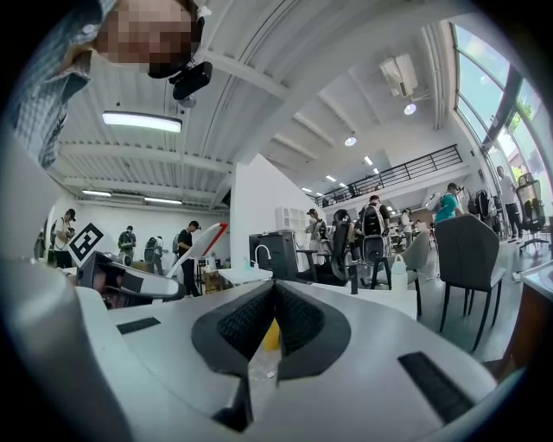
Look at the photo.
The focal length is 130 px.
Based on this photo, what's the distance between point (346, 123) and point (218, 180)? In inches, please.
226.3 inches.
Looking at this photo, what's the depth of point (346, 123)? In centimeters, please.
458.0 centimeters.
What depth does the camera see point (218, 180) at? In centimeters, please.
332.2 centimeters.
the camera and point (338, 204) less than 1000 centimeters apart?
Yes.
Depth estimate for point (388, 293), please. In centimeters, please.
50.5 centimeters.
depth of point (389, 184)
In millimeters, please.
4343 millimeters.
